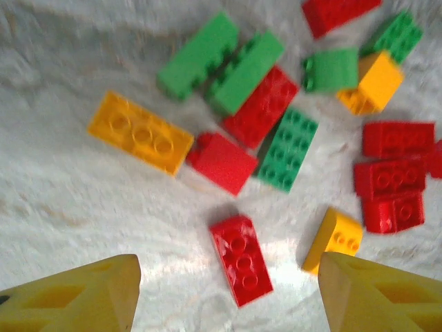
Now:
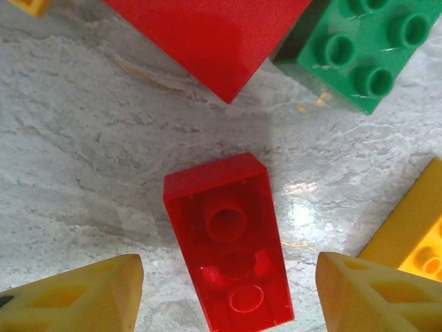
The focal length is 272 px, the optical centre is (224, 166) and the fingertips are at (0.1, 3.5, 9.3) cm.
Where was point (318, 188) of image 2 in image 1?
[276, 227]
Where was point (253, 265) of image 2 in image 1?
[251, 262]
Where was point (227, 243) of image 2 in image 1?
[239, 253]
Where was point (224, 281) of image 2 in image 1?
[239, 272]
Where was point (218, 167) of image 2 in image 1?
[231, 221]
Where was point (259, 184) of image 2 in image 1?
[249, 226]
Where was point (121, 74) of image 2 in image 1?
[188, 188]
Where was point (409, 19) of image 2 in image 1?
[293, 159]
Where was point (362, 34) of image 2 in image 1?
[278, 165]
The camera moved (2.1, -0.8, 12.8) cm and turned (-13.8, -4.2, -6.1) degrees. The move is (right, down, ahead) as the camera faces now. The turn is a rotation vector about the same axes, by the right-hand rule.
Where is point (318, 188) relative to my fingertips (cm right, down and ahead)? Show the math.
Match in image 1: (276, 227)
Lens distortion: small
With the camera's turn undone = (276, 227) rotated by (13.8, 4.2, 6.1) degrees = (292, 167)
Shift in x = 292 − 318 = -26 px
Pixels from centre = 292 − 224 = 68 px
Depth = (focal length × move right − pixels from centre × move ahead) / shift = (272 × 2.1 − 68 × 12.8) / (-26) = (571.2 − 870.4) / (-26) = -299.2 / (-26) = 11.5 cm
Right of the camera = (x − centre x) × depth / focal length = (318 − 224) × 11.5 / 272 = 4.0 cm
Down from the camera = (y − centre y) × depth / focal length = (188 − 166) × 11.5 / 272 = 0.9 cm
From the fingertips = (right, down, depth) − fingertips = (4.0, 0.9, 11.5) − (0.1, 3.5, 9.3) = (3.9, -2.6, 2.2) cm
If I closed now, would that point be between the fingertips? no
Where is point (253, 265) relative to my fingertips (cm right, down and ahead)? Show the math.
Match in image 1: (251, 262)
Lens distortion: small
With the camera's turn undone = (251, 262) rotated by (13.8, 4.2, 6.1) degrees = (263, 197)
Shift in y = 197 − 265 = -68 px
Pixels from centre = 197 − 166 = 31 px
Depth = (focal length × move down − pixels from centre × move ahead) / shift = (272 × (-0.8) − 31 × 12.8) / (-68) = (-217.6 − 396.8) / (-68) = -614.4 / (-68) = 9.0 cm
Right of the camera = (x − centre x) × depth / focal length = (253 − 224) × 9.0 / 272 = 1.0 cm
Down from the camera = (y − centre y) × depth / focal length = (265 − 166) × 9.0 / 272 = 3.3 cm
From the fingertips = (right, down, depth) − fingertips = (1.0, 3.3, 9.0) − (0.1, 3.5, 9.3) = (0.9, -0.2, -0.3) cm
If I closed now, would that point be between the fingertips? yes
